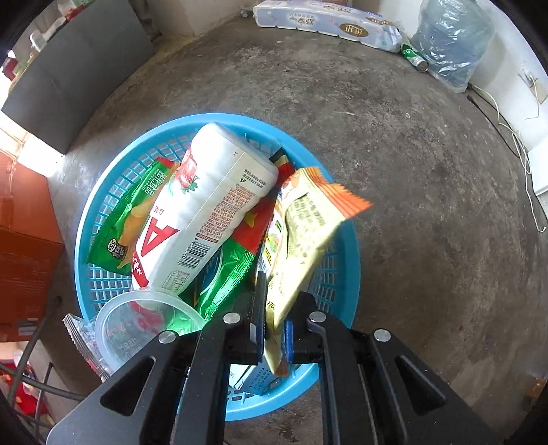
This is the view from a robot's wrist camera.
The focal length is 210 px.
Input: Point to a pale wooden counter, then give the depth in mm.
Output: I can't answer that: there isn't a pale wooden counter in the photo.
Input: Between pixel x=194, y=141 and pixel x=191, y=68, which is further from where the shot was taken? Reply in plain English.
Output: Of pixel x=191, y=68 and pixel x=194, y=141, the more remote from the camera is pixel x=191, y=68.
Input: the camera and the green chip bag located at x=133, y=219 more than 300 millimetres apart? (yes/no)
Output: no
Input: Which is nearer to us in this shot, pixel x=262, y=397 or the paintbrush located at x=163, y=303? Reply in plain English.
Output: I can't find the paintbrush in this picture.
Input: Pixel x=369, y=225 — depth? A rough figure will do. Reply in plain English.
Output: Measured from the camera, pixel x=369, y=225 is 341 millimetres away.
